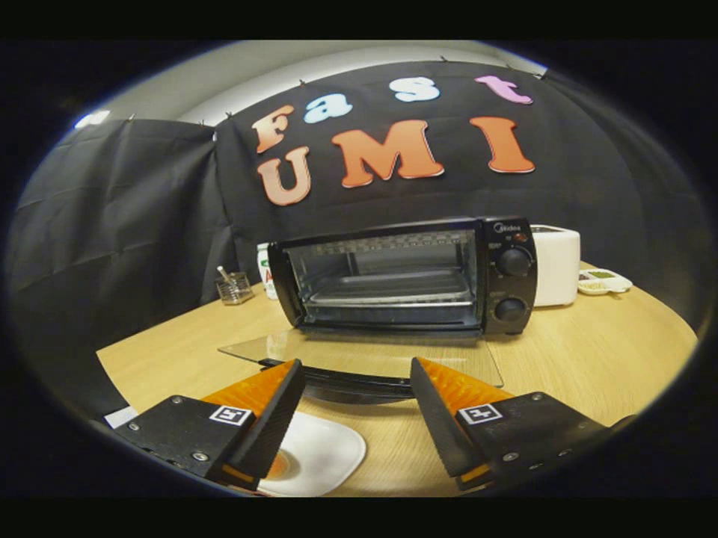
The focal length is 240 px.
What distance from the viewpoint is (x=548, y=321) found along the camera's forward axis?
0.276m

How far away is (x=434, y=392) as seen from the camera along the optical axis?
4.04 inches

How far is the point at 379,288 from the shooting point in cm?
40.6

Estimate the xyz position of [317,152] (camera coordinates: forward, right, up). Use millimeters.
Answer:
(861, -169, 547)

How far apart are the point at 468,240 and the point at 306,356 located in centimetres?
29.5

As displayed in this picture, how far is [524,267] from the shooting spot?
0.733ft

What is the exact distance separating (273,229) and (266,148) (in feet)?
1.504

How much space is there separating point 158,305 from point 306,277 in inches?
37.47

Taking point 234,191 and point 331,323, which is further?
point 234,191

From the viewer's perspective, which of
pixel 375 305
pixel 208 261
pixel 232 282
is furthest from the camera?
pixel 208 261

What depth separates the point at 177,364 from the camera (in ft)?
1.044

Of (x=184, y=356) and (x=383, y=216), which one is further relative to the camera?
(x=383, y=216)

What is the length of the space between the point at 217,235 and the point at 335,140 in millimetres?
825

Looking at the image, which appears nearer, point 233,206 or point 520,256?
point 520,256

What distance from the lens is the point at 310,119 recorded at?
816mm

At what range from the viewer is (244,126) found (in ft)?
3.081

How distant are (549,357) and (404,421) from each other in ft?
0.641

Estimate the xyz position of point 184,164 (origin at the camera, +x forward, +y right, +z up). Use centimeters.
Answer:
(88.4, -91.4, 63.4)

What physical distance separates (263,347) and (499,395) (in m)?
0.390

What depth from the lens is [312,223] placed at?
98.4 cm

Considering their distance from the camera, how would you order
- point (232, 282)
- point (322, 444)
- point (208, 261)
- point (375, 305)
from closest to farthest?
point (322, 444)
point (375, 305)
point (232, 282)
point (208, 261)

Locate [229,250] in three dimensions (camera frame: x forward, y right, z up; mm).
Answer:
(1173, -705, 117)

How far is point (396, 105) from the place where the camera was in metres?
0.687
